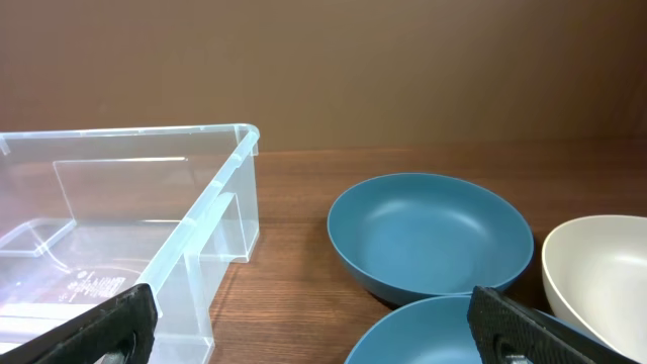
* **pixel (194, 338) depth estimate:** 260mm
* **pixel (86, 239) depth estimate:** 424mm
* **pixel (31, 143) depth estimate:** 408mm
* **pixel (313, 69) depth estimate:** 554mm
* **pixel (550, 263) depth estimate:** 282mm
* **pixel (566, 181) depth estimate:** 475mm
